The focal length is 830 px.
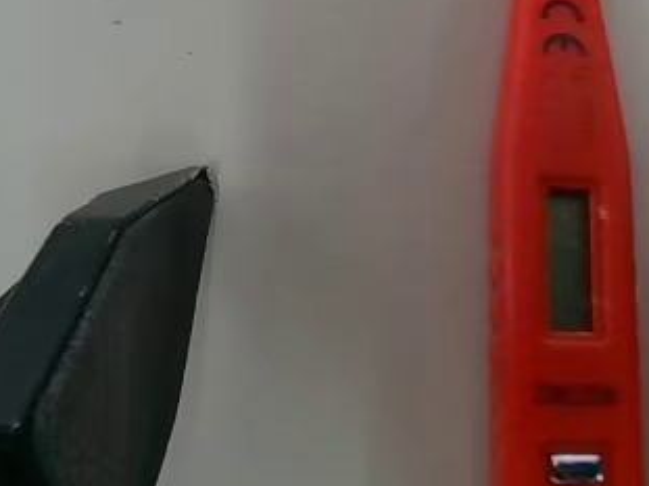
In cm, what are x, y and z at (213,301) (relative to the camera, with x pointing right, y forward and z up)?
(-1.3, 10.3, -0.7)

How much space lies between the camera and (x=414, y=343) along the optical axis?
0.10 m

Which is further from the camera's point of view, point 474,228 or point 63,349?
point 474,228

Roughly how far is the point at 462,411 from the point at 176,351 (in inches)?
1.37

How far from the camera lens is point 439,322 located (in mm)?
102

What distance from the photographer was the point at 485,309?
10.3 cm

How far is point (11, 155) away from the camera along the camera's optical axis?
10.3cm

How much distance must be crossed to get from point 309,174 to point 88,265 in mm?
35

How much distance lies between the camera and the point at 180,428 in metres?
0.10

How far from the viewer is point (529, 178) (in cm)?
9.7

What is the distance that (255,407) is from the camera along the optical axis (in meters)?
0.10

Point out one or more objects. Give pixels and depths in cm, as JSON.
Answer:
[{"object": "slim all-orange screwdriver", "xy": [562, 213], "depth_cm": 9.7}]

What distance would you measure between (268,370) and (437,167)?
32mm

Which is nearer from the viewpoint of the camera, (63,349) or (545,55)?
(63,349)

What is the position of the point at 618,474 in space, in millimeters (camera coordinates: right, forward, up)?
(34, 94, -27)

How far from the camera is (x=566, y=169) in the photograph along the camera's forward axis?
97mm
